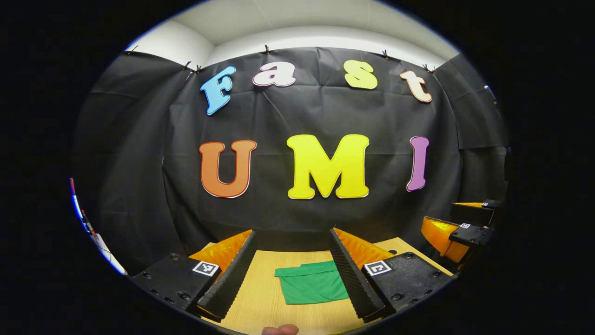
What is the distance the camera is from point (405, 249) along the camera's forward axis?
50.2 cm

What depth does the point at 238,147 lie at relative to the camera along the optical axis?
604 mm

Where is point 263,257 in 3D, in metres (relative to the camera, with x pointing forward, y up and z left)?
(0.582, -0.479, 0.158)

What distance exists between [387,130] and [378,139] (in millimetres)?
77

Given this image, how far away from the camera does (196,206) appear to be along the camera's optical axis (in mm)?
599

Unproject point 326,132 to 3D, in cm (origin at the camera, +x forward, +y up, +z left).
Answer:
(58.4, 17.4, -12.4)

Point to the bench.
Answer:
(260, 298)

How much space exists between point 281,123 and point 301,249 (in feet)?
2.159

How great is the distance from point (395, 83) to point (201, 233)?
1.406 metres

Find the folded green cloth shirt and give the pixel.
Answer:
(311, 284)

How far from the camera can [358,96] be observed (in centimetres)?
56.6

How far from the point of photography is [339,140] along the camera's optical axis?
586mm

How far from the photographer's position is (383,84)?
0.552 m

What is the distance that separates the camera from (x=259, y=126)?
0.600 metres

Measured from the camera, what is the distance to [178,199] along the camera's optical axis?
56.3 centimetres

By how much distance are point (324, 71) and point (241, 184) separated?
716 mm
